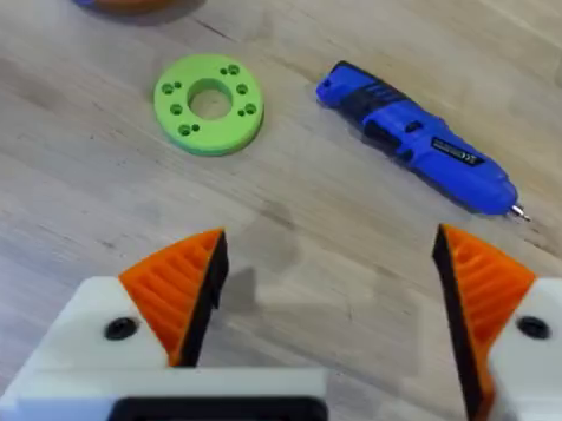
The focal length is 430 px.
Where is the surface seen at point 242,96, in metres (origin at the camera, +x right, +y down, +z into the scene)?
(-0.032, -0.099, 0.374)

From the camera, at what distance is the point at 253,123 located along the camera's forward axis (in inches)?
14.56

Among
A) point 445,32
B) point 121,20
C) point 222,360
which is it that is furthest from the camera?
point 445,32

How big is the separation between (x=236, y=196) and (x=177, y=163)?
5.7 centimetres

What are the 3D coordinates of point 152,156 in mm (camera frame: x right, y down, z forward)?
(-107, -46, 374)

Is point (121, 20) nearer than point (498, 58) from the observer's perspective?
Yes

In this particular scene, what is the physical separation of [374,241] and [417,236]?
0.04 m

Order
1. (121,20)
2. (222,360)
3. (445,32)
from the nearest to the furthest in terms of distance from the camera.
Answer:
(222,360) < (121,20) < (445,32)

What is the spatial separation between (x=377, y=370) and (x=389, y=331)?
34mm

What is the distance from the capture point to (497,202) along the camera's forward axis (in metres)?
0.37

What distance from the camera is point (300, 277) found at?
1.214 feet

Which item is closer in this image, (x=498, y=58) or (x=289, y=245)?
(x=289, y=245)

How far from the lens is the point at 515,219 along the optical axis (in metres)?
0.41

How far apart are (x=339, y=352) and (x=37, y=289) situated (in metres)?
0.24

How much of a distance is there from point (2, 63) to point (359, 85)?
0.30m

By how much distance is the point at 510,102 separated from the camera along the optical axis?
0.43m

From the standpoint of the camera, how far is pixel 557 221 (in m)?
0.41

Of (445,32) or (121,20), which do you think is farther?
(445,32)

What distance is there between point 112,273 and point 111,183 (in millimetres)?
73

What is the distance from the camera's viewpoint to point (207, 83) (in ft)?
1.24

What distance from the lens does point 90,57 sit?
1.261 feet

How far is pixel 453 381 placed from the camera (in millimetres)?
368

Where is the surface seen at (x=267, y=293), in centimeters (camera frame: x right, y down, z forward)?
(-1.1, 6.9, 36.4)
